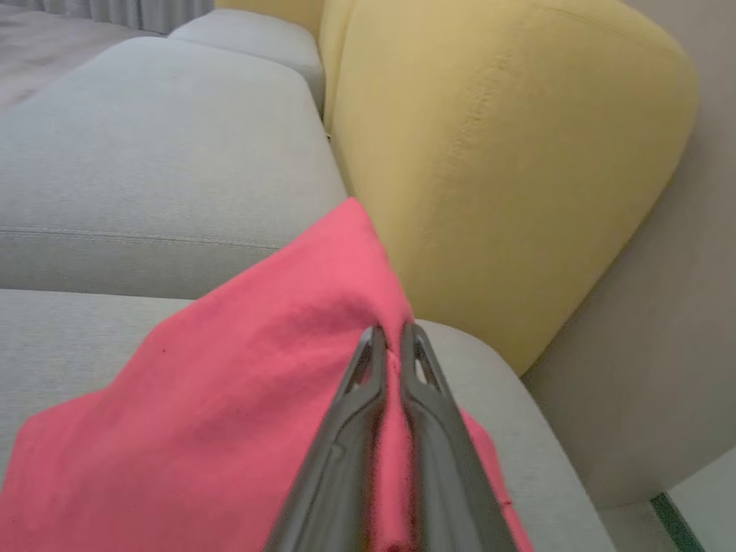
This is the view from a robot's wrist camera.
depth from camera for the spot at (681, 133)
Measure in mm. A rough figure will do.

381

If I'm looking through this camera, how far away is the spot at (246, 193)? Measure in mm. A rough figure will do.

546

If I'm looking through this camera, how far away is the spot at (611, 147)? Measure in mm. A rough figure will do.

377

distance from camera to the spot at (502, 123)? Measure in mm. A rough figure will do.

366

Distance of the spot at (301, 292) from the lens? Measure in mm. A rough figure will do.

115

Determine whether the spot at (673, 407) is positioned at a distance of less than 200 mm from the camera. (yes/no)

no

